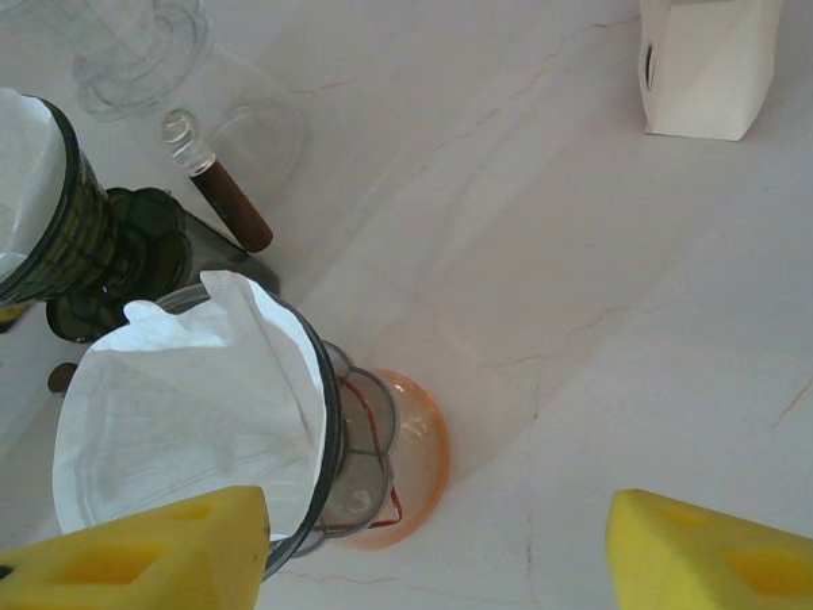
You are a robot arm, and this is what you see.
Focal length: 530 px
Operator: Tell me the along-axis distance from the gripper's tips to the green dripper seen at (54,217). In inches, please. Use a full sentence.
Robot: The green dripper seen at (54,217) lies ahead of the gripper tips, along the gripper axis, by 5.5 in.
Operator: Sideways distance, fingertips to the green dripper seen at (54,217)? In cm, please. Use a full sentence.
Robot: Taken left-right from the claw, the green dripper seen at (54,217) is located 15.6 cm left.
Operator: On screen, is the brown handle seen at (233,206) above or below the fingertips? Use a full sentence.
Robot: In the frame, the brown handle seen at (233,206) is above the fingertips.
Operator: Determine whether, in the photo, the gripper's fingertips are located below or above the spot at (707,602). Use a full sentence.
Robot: The gripper's fingertips appear above the spot at (707,602) in the photo.
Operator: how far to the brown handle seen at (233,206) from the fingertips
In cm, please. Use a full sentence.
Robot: The gap from the gripper tips to the brown handle seen at (233,206) is around 29.6 cm.
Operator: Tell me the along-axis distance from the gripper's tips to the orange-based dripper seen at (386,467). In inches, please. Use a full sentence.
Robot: Looking down the gripper's axis, the fingertips are behind the orange-based dripper seen at (386,467) by 4.3 in.
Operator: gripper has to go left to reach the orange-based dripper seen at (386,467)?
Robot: Yes
